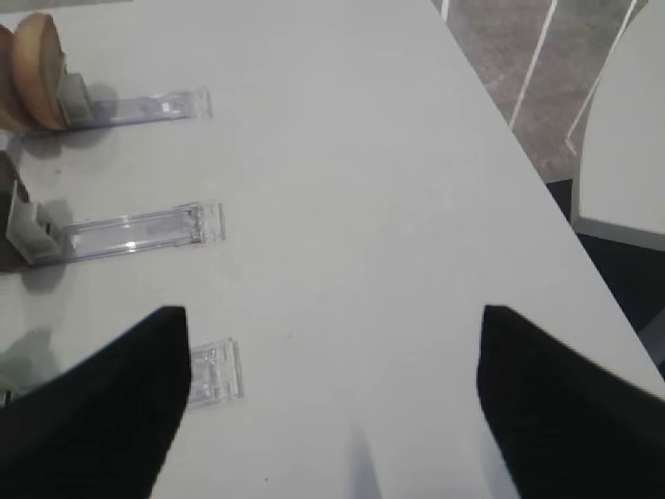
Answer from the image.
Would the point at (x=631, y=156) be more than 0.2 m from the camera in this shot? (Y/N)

Y

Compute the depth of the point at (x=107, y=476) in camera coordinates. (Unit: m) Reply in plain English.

From where the picture was taken, the point at (x=107, y=476) is about 0.081 m away.

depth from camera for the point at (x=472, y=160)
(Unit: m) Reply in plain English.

From where the picture was taken, the point at (x=472, y=160) is about 0.448 m away.

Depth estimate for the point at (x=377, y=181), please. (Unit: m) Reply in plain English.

The range from the camera to the point at (x=377, y=181) is 0.433 m.

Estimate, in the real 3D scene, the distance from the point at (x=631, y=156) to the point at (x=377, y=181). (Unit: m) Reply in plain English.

The point at (x=631, y=156) and the point at (x=377, y=181) are 0.244 m apart.

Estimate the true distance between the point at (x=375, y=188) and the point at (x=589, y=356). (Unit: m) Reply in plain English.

Measured in 3D, the distance from the point at (x=375, y=188) to the point at (x=589, y=356) is 0.201 m.

